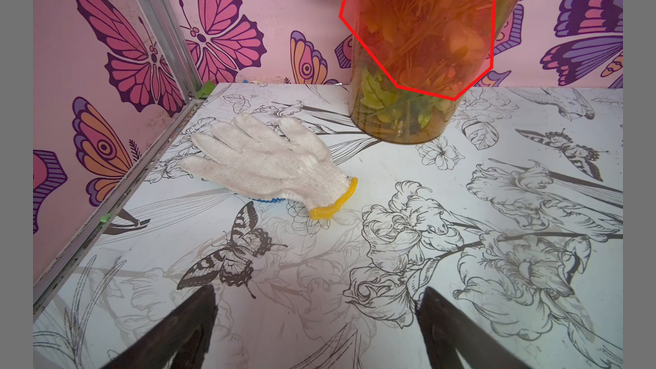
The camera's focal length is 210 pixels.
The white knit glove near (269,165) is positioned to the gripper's left.
